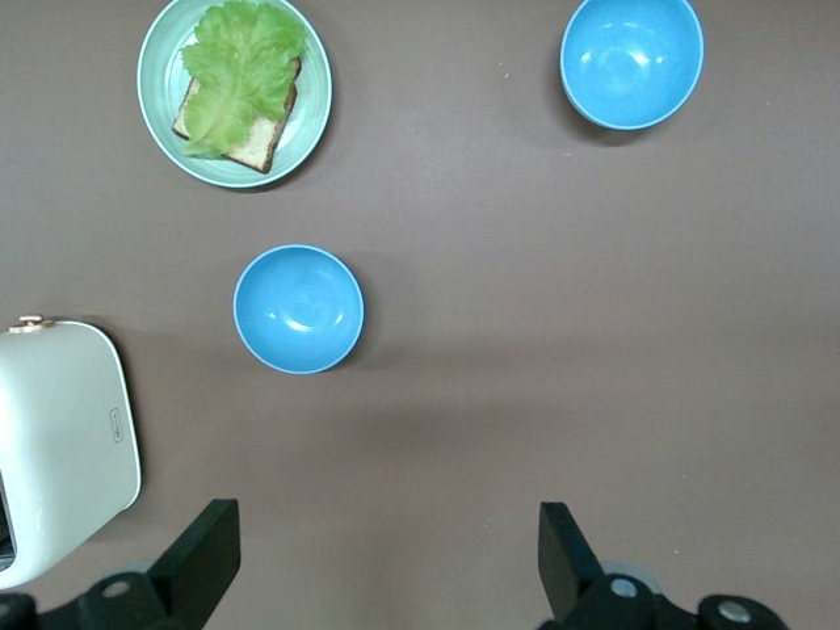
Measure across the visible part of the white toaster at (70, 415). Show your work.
True size ~ 23.7 cm
Edge pixels: (70, 322), (70, 551)
Apparent size = 551 - 322 = 229 px
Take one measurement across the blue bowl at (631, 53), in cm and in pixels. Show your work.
True size ~ 13.4 cm
Edge pixels: (559, 64), (701, 64)
Apparent size = 701 - 559 = 142 px
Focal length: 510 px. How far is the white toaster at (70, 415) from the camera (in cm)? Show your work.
Depth = focal length * true size / apparent size = 510 * 23.7 / 229 = 52.8 cm
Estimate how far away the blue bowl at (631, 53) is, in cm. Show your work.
Depth = focal length * true size / apparent size = 510 * 13.4 / 142 = 48.1 cm
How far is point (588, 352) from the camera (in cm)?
57.7
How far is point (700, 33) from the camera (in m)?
0.478
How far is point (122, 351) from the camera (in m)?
0.588
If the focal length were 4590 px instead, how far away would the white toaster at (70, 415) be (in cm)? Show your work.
Depth = focal length * true size / apparent size = 4590 * 23.7 / 229 = 475.0 cm
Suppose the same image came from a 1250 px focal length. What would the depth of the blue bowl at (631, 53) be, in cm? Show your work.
Depth = focal length * true size / apparent size = 1250 * 13.4 / 142 = 118.0 cm
